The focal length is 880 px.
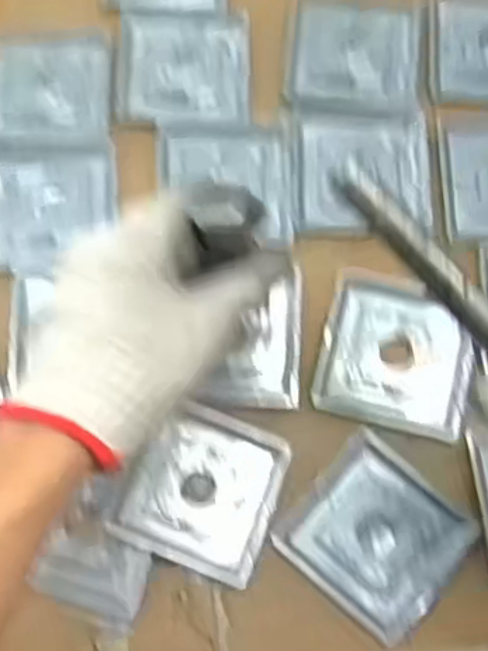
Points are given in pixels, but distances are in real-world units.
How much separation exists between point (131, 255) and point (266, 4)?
0.319 meters

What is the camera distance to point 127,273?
1.302 feet

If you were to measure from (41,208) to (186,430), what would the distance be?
181 mm

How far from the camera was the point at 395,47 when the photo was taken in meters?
0.641

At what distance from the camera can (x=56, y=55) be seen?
24.25 inches

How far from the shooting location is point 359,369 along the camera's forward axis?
0.558 metres

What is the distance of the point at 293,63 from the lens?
63.3 centimetres

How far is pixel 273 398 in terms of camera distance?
0.546 metres

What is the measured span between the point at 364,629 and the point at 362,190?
0.257 m

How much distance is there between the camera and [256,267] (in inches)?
16.93

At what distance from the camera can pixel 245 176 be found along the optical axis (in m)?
0.595

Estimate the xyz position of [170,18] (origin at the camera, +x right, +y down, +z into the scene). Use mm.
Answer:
(-53, -219, 633)

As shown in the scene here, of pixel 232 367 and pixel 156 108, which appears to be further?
pixel 156 108

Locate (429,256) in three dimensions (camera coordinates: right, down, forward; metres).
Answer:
(0.084, -0.031, 0.415)

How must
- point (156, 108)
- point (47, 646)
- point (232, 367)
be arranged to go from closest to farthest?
point (47, 646), point (232, 367), point (156, 108)

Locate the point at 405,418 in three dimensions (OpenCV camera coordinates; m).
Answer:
(0.098, 0.057, 0.548)

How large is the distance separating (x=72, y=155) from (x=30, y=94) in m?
0.057

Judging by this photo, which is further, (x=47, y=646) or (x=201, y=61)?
(x=201, y=61)

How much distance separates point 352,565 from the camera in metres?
0.523

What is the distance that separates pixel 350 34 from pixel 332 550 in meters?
0.361

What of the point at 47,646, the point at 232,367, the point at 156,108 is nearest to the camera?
the point at 47,646

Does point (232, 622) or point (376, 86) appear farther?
point (376, 86)

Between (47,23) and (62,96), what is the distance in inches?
2.60
